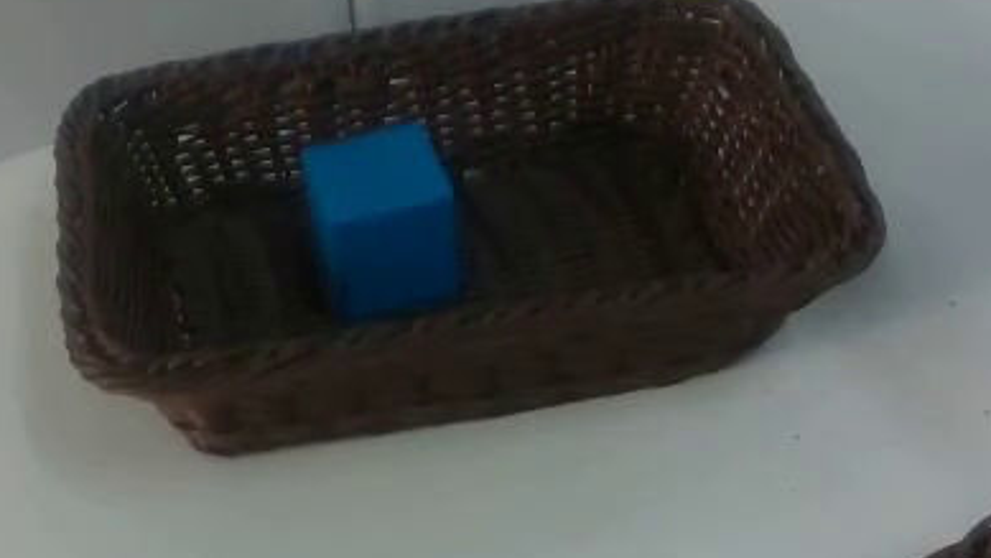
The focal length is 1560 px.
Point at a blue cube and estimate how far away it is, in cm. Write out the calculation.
Position in the image: (375, 184)
Edge pixels: (318, 236), (455, 208)
Size in the image = sqrt((455 - 318)**2 + (236 - 208)**2) = 140 px
Physical size ~ 5.3 cm
Distance = focal length * physical size / size in the image = 1560 * 5.3 / 140 = 59.1 cm
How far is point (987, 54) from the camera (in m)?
0.717
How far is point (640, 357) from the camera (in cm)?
57.7
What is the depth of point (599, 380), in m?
0.587
